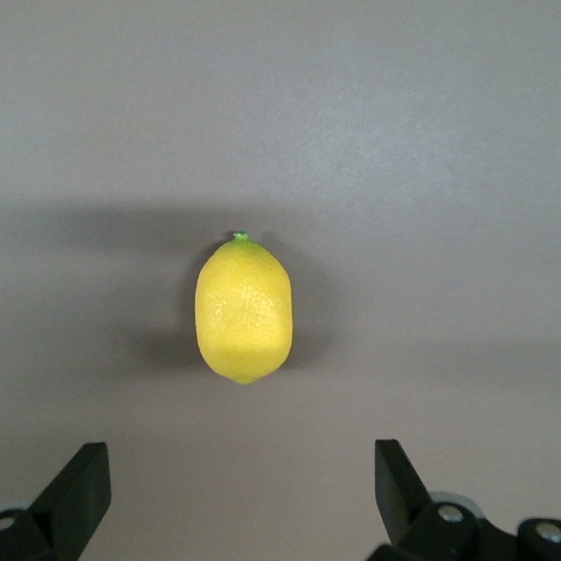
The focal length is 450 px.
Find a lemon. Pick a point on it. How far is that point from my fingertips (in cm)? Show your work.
Where the fingertips would meet: at (242, 447), depth: about 16.4 cm
Lemon: at (242, 295), depth: about 25.5 cm
Ahead = object depth - fingertip depth = 25.5 - 16.4 = 9.1 cm
Right of the fingertips: about -0.6 cm
Down from the fingertips: about -5.3 cm
Straight-line distance = sqrt(ahead^2 + right^2 + down^2) = sqrt(9.1^2 + (-0.6)^2 + (-5.3)^2) = 10.5 cm
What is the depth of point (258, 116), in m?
0.285
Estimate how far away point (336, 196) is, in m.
0.295
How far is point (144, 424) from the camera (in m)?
0.333
